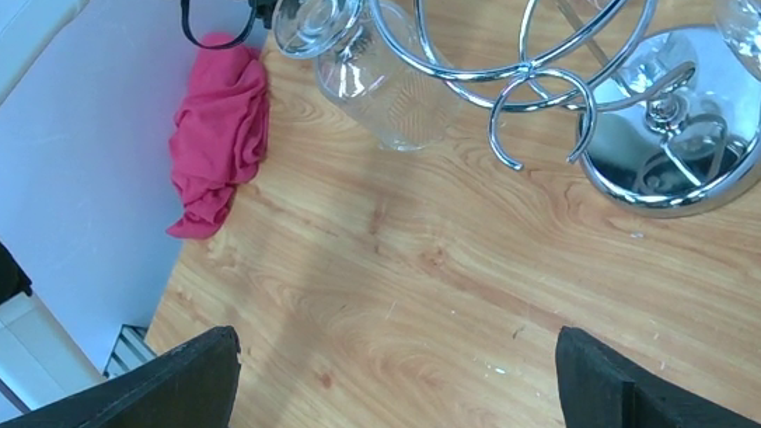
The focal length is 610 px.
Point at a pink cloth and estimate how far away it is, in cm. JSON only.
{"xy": [220, 138], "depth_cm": 75.0}
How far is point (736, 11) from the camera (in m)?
0.315
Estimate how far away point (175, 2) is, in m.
0.764
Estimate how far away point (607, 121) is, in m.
0.461
